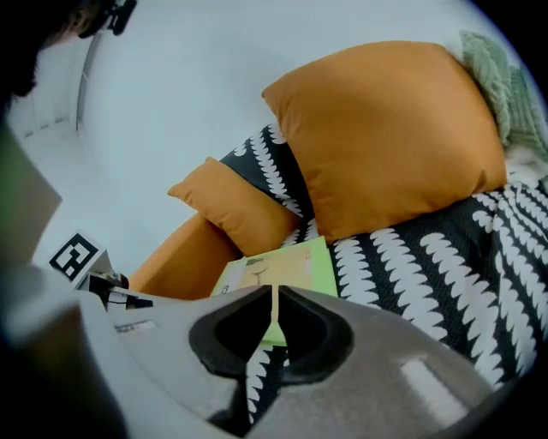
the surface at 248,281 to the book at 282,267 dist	70 mm
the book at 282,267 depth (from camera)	211 mm
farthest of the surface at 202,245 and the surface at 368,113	the surface at 202,245
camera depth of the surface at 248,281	221 mm
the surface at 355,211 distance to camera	181 mm
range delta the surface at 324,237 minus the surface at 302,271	51 mm
